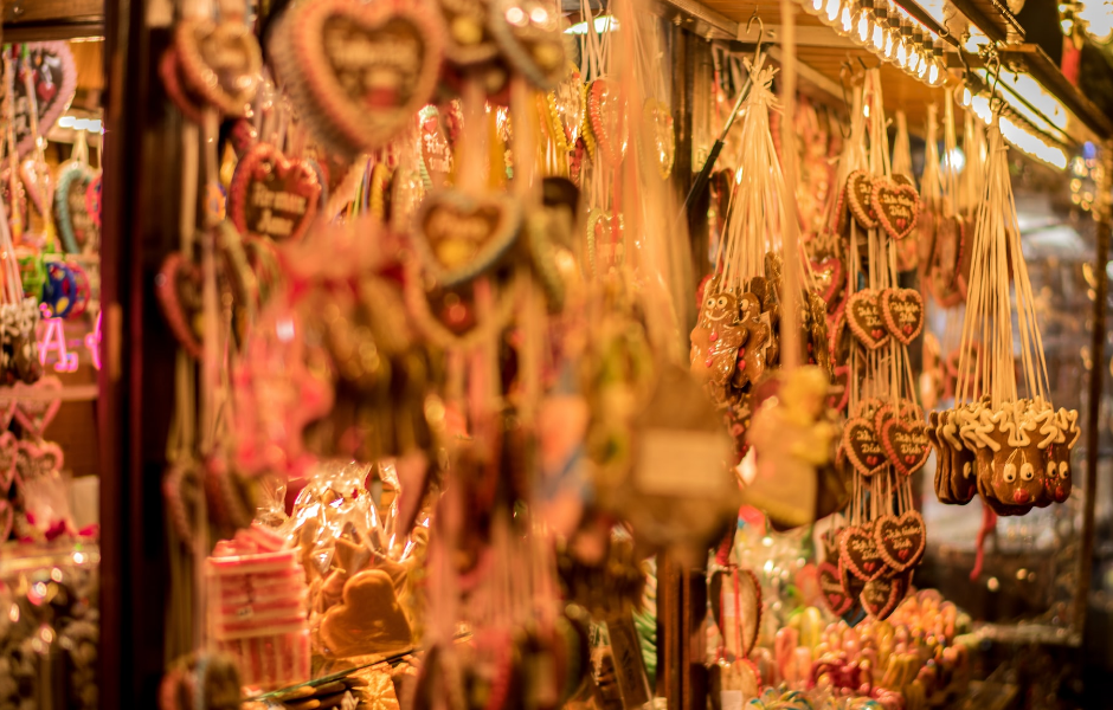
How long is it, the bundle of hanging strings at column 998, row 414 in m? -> About 0.55 m
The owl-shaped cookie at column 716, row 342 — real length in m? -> About 0.15 m
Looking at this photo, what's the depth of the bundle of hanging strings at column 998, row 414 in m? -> About 2.15 m
